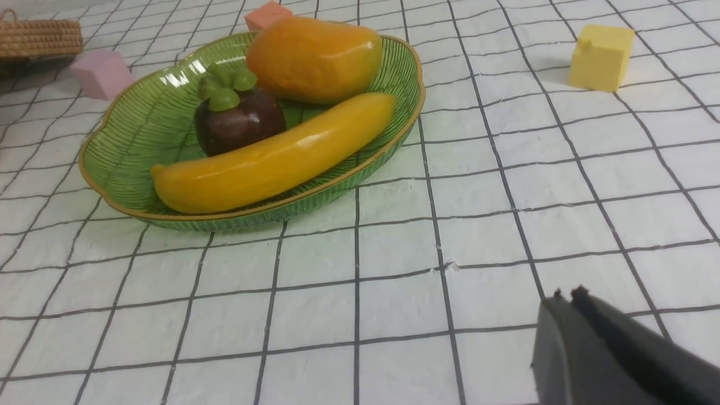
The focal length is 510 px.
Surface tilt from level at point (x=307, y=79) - 76°
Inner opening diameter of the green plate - 23 centimeters
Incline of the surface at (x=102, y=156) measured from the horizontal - 62°
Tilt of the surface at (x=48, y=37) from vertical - 1°
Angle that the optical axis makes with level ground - 42°
